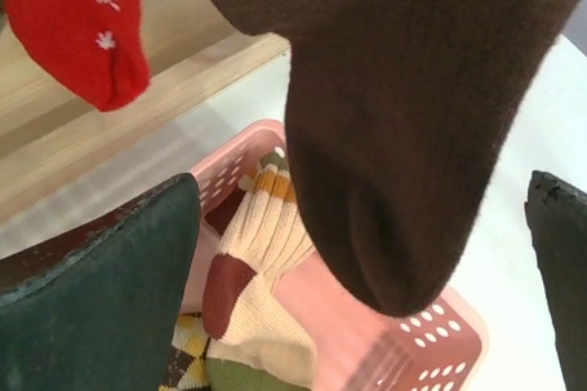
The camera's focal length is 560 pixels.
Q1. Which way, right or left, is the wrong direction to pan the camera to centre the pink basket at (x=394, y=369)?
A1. left

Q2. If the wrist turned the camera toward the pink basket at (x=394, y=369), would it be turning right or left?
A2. right

